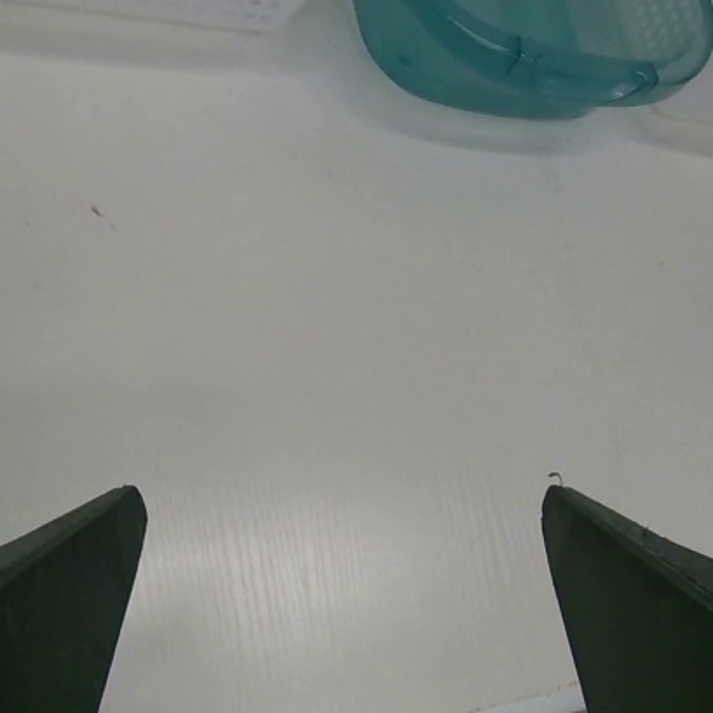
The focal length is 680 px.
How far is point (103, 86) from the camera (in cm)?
36.1
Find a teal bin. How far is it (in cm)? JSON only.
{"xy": [515, 54], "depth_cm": 35.7}
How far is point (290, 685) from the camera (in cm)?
32.0
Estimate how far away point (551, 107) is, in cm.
42.5
